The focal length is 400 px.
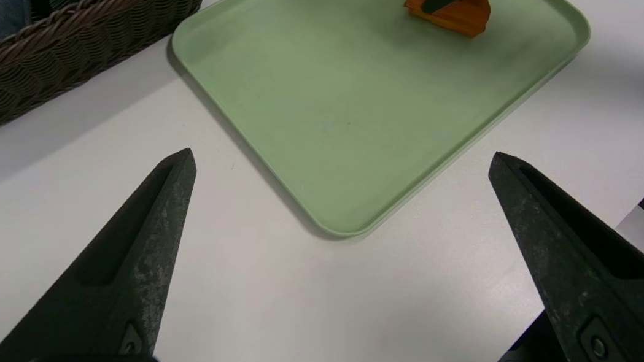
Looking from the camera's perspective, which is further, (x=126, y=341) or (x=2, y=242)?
(x=2, y=242)

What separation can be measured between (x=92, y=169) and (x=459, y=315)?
0.33 meters

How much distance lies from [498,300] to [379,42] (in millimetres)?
267

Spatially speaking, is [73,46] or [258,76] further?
[258,76]

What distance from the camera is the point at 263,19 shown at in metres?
0.40

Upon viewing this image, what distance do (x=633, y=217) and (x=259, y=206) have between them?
0.36m

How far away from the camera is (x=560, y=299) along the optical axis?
9.1 cm

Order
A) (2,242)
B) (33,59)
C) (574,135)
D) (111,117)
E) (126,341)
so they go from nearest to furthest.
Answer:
1. (126,341)
2. (33,59)
3. (2,242)
4. (111,117)
5. (574,135)

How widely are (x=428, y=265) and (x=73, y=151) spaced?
32.1 centimetres

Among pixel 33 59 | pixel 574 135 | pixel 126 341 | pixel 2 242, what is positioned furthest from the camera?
pixel 574 135

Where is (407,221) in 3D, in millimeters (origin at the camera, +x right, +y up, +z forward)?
(73, -35, 342)

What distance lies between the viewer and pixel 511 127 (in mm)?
384

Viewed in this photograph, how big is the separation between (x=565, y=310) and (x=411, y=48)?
1.177 ft

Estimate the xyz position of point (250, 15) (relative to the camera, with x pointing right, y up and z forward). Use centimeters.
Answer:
(-7.4, 17.0, 40.4)

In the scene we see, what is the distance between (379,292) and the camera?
12.56 inches

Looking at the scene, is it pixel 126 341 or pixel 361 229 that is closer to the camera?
pixel 126 341

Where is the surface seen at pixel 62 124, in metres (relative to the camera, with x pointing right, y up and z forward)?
(-0.234, 0.051, 0.348)

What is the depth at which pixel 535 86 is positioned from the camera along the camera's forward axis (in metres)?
0.40

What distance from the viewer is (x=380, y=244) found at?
0.33 metres

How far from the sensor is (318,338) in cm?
30.3

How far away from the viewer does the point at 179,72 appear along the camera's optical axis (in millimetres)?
377

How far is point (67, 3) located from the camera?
1.144 ft

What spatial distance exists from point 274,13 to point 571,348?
397mm
